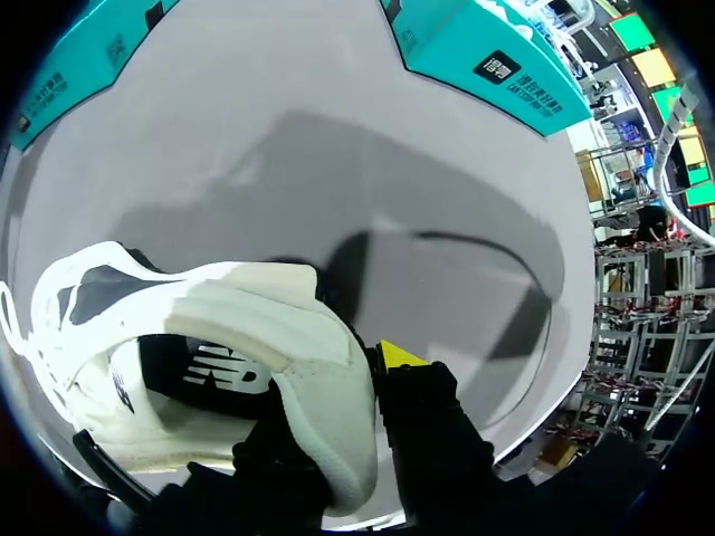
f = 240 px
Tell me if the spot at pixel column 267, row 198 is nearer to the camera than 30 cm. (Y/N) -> Y
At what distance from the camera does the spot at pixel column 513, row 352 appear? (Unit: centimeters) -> 25.6 cm
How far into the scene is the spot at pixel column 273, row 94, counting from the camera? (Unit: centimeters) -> 17.6 cm
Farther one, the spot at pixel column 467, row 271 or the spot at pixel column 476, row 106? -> the spot at pixel column 476, row 106
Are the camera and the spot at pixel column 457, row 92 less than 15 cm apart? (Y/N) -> N
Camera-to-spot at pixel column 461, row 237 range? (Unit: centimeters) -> 23.2 cm
